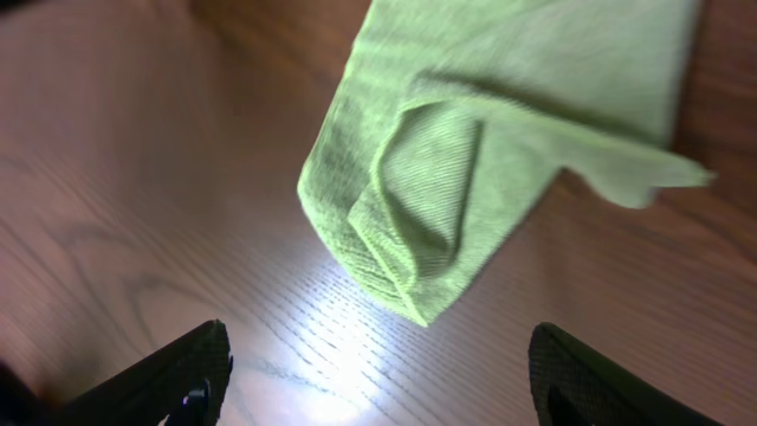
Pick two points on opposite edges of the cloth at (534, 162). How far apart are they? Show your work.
Real span ≈ 20.6 cm
Endpoints: (306, 162), (693, 162)
Span in pixels = 693 − 306 = 387 px
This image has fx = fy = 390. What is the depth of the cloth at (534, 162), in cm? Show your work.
Distance from the camera = focal length × real span / span in pixels = 390 × 20.6 / 387 = 20.8 cm
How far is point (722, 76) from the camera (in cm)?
18.5
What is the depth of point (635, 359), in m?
0.201
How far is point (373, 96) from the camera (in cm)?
23.9
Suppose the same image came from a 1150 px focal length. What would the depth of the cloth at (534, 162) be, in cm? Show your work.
Distance from the camera = focal length × real span / span in pixels = 1150 × 20.6 / 387 = 61.2 cm
